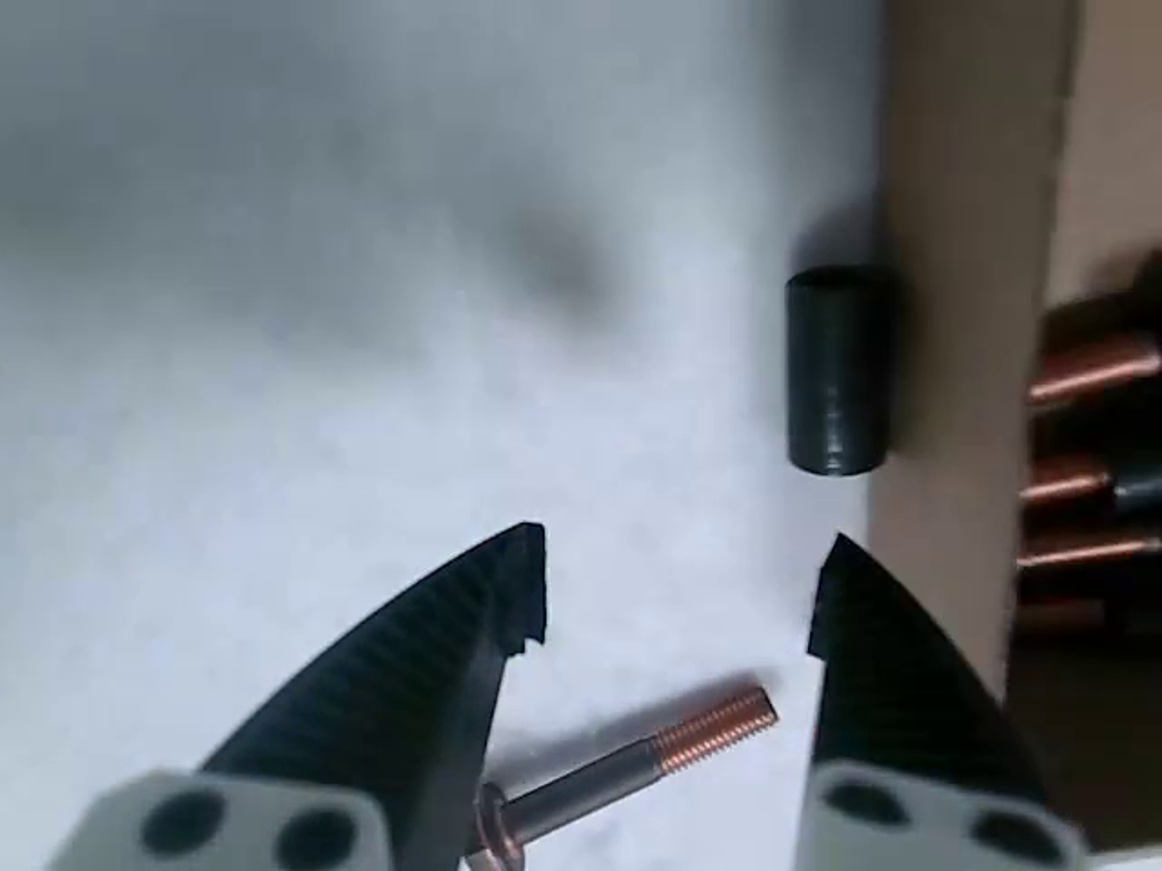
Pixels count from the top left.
> Give me the longest visible dimension of the sleeve at <836, 369>.
1. 2.7 inches 2. 0.5 inches 3. 1.5 inches 4. 0.9 inches
3
> Determine whether the sleeve at <836, 369> is wider than 1.4 inches.
1. Yes 2. No
2
> which one is more distant the sleeve at <836, 369> or the bolt at <627, 764>
1. the sleeve 2. the bolt
2
